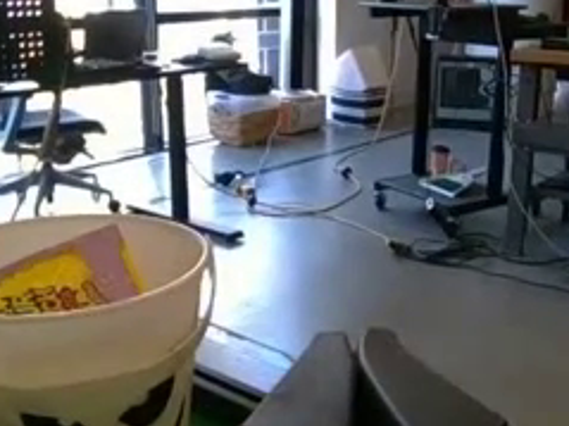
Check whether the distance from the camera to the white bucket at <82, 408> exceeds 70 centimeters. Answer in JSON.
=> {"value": false}
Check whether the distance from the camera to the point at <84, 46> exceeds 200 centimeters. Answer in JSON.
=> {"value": true}
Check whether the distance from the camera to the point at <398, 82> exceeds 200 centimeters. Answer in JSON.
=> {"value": true}
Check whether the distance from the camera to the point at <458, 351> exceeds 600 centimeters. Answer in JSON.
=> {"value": false}
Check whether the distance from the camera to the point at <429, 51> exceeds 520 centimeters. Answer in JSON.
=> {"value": false}
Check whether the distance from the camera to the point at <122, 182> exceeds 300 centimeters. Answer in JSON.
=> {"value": true}
